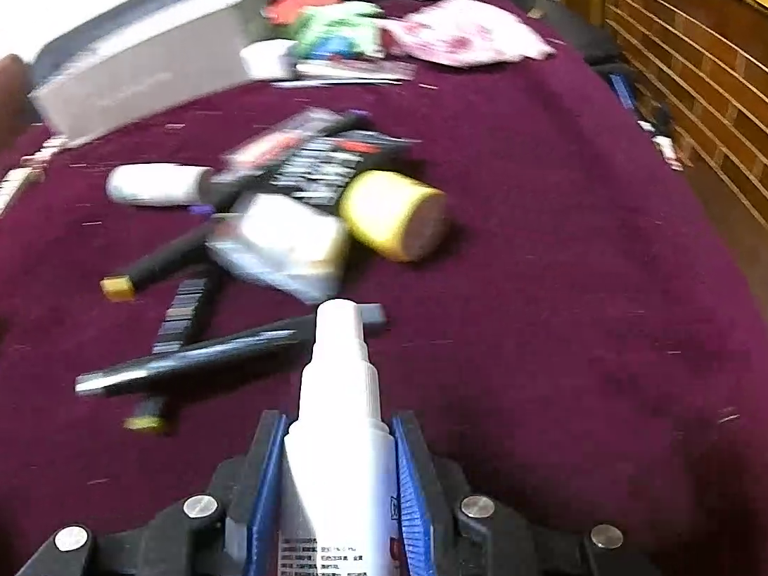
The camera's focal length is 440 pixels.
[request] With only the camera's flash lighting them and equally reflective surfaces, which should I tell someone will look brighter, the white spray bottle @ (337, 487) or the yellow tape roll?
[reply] The white spray bottle
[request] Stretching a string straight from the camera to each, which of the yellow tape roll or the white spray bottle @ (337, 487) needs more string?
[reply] The yellow tape roll
